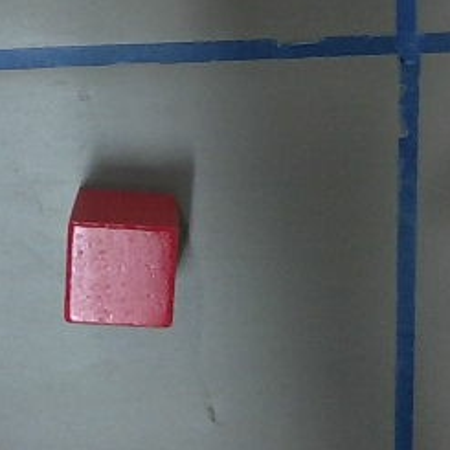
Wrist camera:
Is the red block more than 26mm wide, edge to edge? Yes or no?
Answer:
Yes.
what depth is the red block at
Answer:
376mm.
